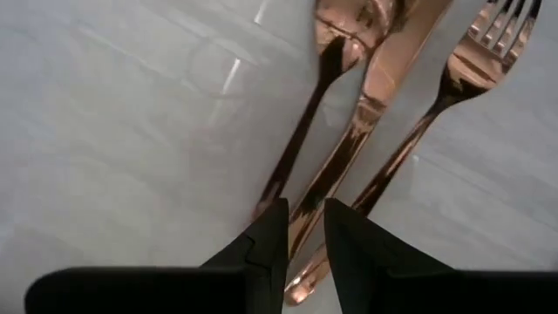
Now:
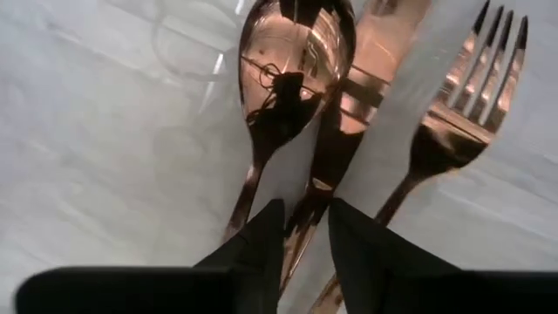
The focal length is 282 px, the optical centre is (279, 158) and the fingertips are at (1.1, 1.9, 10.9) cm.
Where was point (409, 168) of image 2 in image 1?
[438, 94]
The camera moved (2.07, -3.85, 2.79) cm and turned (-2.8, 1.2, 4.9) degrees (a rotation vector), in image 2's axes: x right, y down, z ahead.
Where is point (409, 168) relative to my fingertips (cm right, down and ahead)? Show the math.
In image 1: (438, 94)
Lens distortion: small
With the camera's turn undone = (438, 94) rotated by (2.8, -1.2, -4.9) degrees = (426, 67)
Disparity in y = 67 - 168 = -101 px
Pixels from centre = 67 - 158 = -91 px
Depth = (focal length * move down - pixels from centre * move ahead) / disparity = (282 * (-3.85) - (-91) * 2.79) / (-101) = (-1085.7 - (-253.89)) / (-101) = -831.81 / (-101) = 8.2 cm
Right of the camera = (x - centre x) * depth / focal length = (409 - 279) * 8.2 / 282 = 3.8 cm
Down from the camera = (y - centre y) * depth / focal length = (168 - 158) * 8.2 / 282 = 0.3 cm
From the fingertips = (right, down, depth) - fingertips = (3.8, 0.3, 8.2) - (1.1, 1.9, 10.9) = (2.7, -1.6, -2.7) cm
If I closed now, would that point be between the fingertips? no
